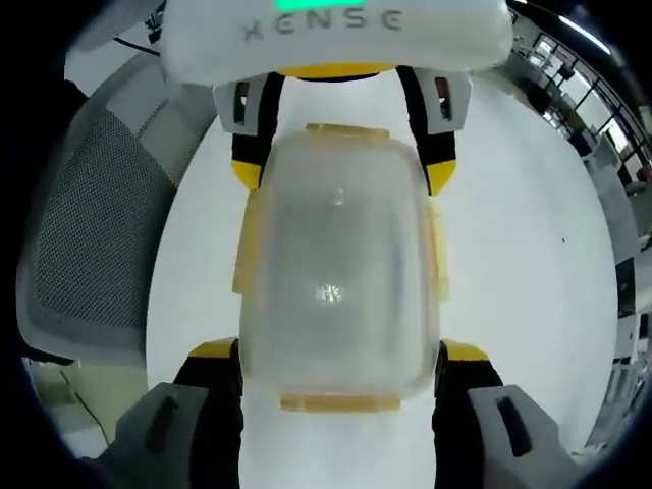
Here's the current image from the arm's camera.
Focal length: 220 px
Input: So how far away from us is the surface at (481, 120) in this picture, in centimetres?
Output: 27.8 cm.
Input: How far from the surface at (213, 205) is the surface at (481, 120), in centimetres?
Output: 44.8 cm.
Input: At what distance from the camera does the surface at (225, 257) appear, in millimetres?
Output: 180 mm.
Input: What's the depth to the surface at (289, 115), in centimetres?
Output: 24.0 cm.
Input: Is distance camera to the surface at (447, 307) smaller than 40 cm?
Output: Yes.
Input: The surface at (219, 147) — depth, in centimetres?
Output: 22.1 cm.
